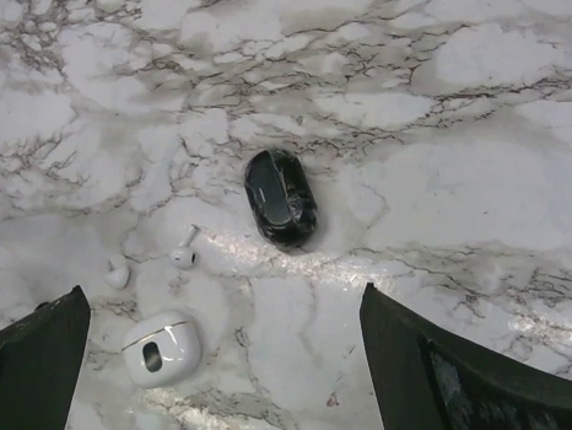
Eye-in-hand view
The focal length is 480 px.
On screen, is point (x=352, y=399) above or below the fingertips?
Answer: below
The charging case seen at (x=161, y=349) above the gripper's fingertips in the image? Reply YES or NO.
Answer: NO
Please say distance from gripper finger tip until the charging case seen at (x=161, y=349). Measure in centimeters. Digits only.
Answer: 16.9
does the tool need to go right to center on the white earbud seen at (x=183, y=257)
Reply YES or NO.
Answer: NO
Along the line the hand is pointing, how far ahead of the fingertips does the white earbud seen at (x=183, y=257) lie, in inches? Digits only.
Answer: 4.8
